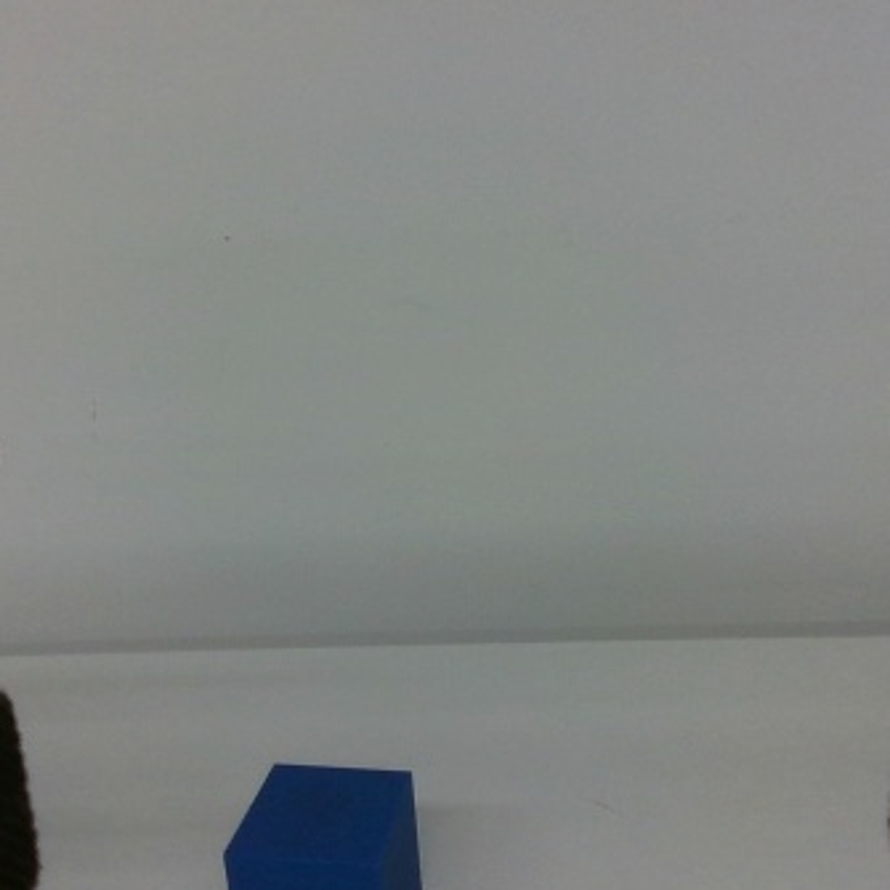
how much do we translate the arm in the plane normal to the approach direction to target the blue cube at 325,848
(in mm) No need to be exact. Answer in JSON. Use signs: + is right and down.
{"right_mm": -36, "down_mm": 170}
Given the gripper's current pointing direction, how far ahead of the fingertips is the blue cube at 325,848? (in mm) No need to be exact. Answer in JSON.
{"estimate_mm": 215}
